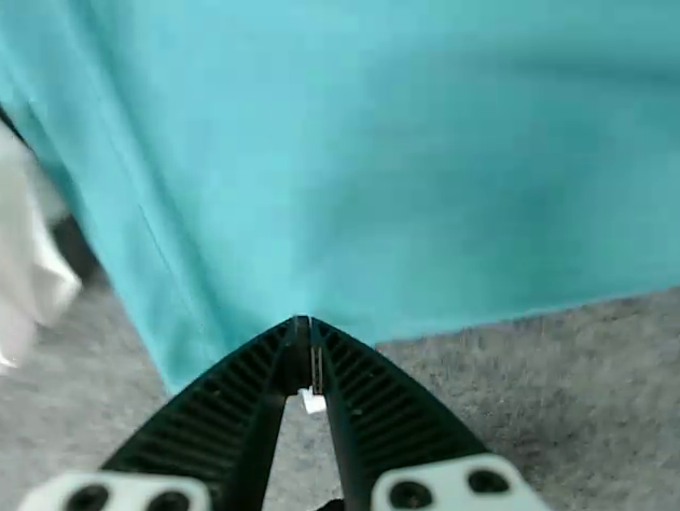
How distant is the teal shirt at (405, 160) from the spot at (291, 458)? Give it in mm. Number only.

113

Could you estimate how far the teal shirt at (405, 160) is from the camera? Give it in mm. Number only.

128

Along the viewing direction, how far away is the spot at (273, 61)? Give it in mm. Number only.

115

what is distance between the spot at (654, 320) and the spot at (335, 179)
Give it in mm. Number only.

109

In this picture, how far from the camera is the spot at (139, 472)? Give it in mm. Number only.

77

The spot at (291, 458) — depth? Give it in mm. Number only.

174

nearer the camera? the spot at (430, 64) or the spot at (654, 320)

spot at (430, 64)

